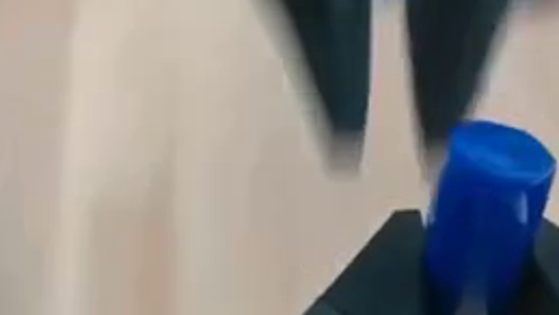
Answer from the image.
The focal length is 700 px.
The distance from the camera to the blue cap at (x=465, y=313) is 8.8 centimeters.
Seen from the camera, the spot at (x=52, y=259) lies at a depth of 30.0 centimeters.
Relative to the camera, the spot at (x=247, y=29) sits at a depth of 37.6 centimeters.
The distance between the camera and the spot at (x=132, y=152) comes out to 33.0 centimeters.
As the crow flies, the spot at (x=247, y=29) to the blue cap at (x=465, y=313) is 30.3 centimeters.
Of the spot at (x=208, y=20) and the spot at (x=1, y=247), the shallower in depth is the spot at (x=1, y=247).
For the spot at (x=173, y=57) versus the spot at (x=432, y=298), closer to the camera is the spot at (x=432, y=298).
